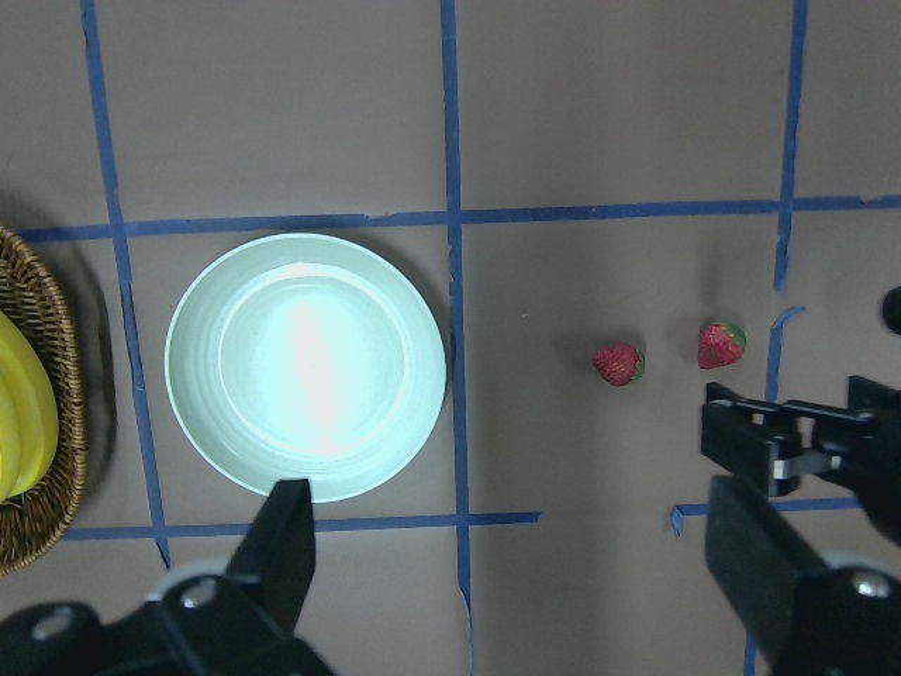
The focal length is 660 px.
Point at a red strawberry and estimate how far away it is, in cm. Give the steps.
Location: (617, 362)
Endpoints: (599, 373), (640, 353)
Size in pixels = √((640 - 599)² + (373 - 353)²) = 46 px
Physical size ≈ 3.2 cm
Depth = focal length × physical size / size in pixels = 660 × 3.2 / 46 = 45.9 cm
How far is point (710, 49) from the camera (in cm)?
44.9
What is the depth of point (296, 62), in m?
0.445
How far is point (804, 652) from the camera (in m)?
0.081
